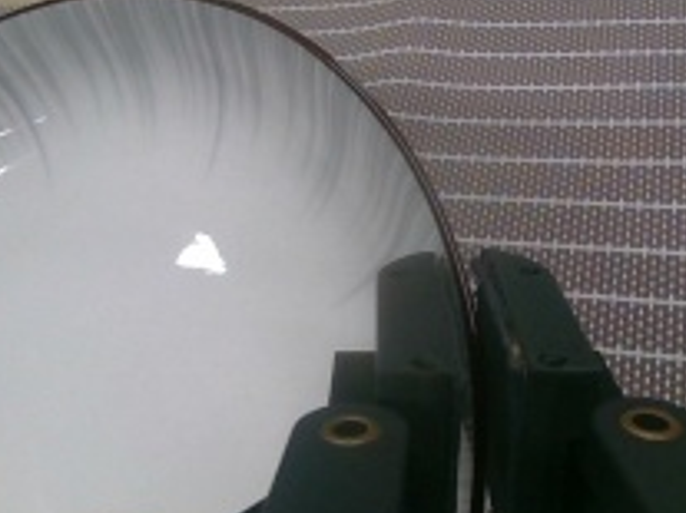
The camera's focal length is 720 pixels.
Question: Guess how far the point at x=478, y=77 is from the lens.
Answer: Roughly 205 millimetres

Question: Determine whether the point at x=240, y=91 or the point at x=356, y=481 is closer to the camera.
Answer: The point at x=356, y=481

Question: What is the direct line distance between the point at x=399, y=249 and the point at x=478, y=77?
Answer: Roughly 94 millimetres

Question: Distance, the point at x=396, y=352 to the point at x=356, y=481?
Answer: Roughly 20 millimetres

Question: Is the point at x=399, y=249 less than 80 millimetres away from where the picture was taken? (yes/no)
Answer: No

Question: How far away from the viewer does the point at x=306, y=319 sit?
Answer: Roughly 149 millimetres

